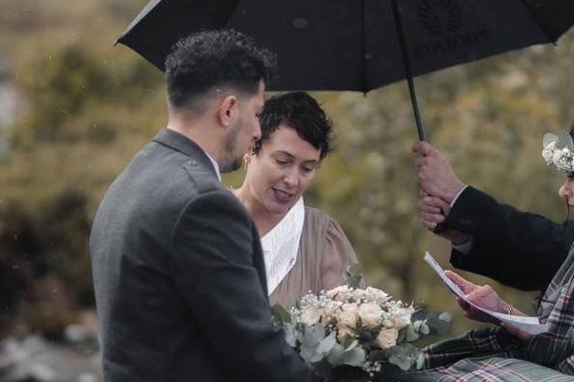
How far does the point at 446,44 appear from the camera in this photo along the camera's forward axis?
4.00m

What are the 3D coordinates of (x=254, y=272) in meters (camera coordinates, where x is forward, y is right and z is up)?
(2.73, -0.08, -0.20)

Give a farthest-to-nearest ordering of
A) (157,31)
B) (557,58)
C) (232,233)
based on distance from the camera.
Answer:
(557,58), (157,31), (232,233)

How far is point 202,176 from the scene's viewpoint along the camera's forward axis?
9.01 ft

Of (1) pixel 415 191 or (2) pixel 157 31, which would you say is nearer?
(2) pixel 157 31

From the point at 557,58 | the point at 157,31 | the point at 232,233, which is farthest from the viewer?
the point at 557,58

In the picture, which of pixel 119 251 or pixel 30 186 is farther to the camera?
pixel 30 186

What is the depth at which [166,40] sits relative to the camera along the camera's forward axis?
3560 millimetres

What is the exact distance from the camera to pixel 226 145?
9.60ft

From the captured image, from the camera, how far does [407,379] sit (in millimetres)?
3192

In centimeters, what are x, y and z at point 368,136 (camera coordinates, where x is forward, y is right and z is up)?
(814, 59, 40)

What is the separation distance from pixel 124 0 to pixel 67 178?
1.93 m

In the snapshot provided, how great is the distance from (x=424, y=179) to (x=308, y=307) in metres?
1.03

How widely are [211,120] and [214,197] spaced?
291 mm

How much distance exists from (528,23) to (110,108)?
19.5ft

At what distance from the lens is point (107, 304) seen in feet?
9.17

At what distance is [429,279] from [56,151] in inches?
123

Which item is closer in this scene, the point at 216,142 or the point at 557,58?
the point at 216,142

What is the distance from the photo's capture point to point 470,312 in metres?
3.30

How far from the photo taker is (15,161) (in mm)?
8563

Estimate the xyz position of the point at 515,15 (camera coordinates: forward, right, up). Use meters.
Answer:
(4.02, 0.83, 0.63)

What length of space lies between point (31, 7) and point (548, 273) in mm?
6605

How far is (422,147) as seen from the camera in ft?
12.8
